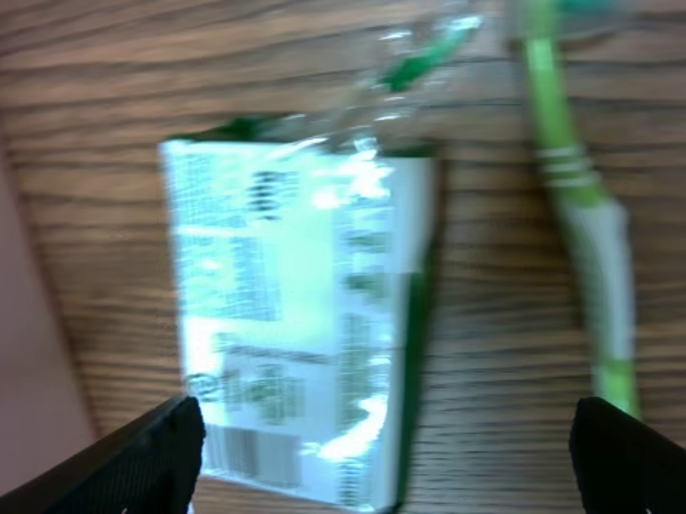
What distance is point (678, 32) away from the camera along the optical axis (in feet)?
0.30

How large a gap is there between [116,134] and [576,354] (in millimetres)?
136

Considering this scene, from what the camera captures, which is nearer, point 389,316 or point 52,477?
point 52,477

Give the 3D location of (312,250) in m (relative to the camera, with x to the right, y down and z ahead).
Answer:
(-0.006, -0.001, 0.095)

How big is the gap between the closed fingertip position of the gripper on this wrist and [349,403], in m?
0.01

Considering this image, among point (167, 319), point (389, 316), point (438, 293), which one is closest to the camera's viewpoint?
point (389, 316)

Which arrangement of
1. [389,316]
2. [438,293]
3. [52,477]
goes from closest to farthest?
[52,477]
[389,316]
[438,293]

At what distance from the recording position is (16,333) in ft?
0.46

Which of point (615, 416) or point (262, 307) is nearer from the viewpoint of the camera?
point (615, 416)

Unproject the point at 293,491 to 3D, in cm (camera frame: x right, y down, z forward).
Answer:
(-1.2, 5.7, 11.3)

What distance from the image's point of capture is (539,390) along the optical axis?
119 millimetres

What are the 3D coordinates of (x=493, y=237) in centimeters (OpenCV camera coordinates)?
(3.8, -0.5, 11.2)

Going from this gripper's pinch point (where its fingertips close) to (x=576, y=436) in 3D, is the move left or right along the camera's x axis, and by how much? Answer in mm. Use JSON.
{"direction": "right", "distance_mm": 39}

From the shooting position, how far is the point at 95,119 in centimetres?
13.2

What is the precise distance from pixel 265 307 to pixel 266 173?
0.094 ft

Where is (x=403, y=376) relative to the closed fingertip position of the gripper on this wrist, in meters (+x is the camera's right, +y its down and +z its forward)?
(0.006, -0.008, 0.007)

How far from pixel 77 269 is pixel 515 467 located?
142mm

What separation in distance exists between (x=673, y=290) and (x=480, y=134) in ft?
0.20

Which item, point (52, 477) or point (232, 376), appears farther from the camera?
point (232, 376)

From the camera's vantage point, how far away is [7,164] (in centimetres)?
14.2

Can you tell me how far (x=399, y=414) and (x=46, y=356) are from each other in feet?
0.36

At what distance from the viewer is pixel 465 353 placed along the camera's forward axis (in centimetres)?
12.2

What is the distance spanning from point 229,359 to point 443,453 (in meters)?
0.07

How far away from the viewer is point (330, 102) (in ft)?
0.38

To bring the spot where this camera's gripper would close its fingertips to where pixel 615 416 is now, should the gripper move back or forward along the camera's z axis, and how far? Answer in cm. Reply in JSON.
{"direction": "back", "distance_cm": 1.7}

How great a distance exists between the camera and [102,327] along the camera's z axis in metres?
0.15

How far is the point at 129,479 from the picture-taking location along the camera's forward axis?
74 mm
